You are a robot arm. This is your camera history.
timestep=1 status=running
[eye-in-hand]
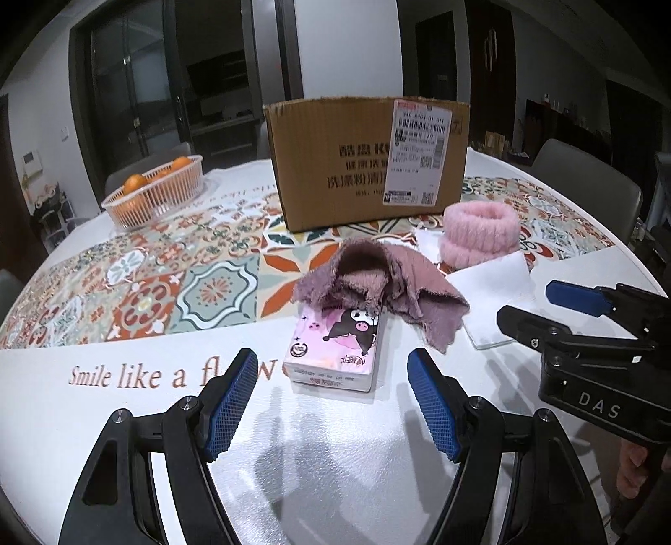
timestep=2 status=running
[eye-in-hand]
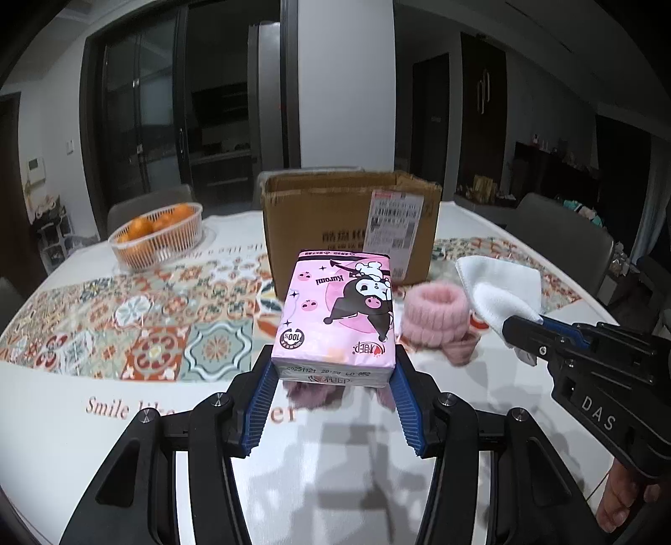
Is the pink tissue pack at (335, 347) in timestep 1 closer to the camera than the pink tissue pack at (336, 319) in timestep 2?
No
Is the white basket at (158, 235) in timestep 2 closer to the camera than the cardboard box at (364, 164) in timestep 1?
No
